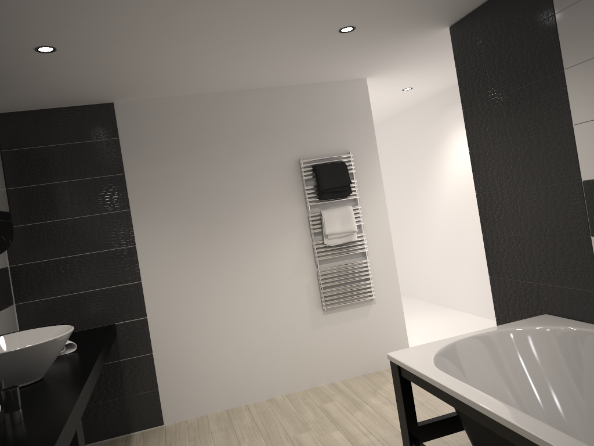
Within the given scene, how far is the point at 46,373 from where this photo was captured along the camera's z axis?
8.80 ft

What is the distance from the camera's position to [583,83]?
2455mm

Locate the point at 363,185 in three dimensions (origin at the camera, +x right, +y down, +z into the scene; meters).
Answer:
(0.58, -0.18, 4.47)

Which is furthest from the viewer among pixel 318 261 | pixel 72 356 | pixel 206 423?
pixel 318 261

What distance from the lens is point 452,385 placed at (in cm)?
210

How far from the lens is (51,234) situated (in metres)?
3.82

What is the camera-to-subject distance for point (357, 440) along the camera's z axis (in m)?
3.22

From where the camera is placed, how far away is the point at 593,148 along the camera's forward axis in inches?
96.9

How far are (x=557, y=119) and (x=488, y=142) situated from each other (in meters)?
0.59

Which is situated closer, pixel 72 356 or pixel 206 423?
pixel 72 356

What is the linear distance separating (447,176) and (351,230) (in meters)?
2.11

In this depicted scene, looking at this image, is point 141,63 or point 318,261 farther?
point 318,261

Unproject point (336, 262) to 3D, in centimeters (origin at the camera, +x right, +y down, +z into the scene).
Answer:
(33, 48, 437)

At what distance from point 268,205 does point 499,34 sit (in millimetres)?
2143

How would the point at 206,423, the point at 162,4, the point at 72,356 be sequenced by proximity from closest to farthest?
the point at 162,4 < the point at 72,356 < the point at 206,423

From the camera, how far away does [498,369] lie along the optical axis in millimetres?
2675

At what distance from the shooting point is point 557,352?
2637 mm

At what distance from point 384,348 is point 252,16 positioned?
9.83ft

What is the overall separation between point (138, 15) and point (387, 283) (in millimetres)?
2993

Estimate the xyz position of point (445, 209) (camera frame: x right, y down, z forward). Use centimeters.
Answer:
(174, 5, 605)

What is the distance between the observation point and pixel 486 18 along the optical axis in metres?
3.05

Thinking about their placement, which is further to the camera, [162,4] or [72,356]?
[72,356]

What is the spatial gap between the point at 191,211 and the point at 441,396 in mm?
2501
